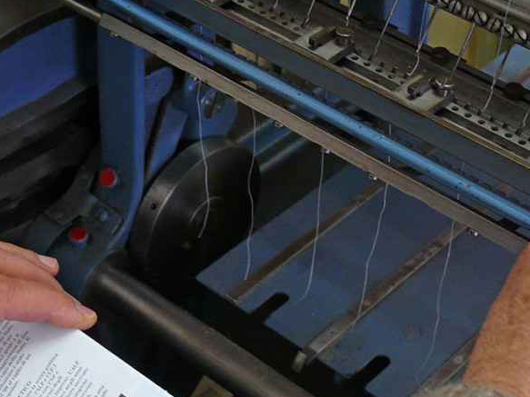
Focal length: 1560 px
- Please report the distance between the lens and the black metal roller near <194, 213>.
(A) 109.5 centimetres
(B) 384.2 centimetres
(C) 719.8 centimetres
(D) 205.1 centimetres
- A
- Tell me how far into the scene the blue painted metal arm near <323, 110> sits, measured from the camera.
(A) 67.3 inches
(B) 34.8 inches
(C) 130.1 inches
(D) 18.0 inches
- B
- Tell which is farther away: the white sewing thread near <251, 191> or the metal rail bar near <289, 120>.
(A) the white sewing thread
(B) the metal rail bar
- A
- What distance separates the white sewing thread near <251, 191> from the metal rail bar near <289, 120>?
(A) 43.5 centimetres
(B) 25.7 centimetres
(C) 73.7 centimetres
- B
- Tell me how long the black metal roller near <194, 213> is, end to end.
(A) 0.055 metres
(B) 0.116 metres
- B
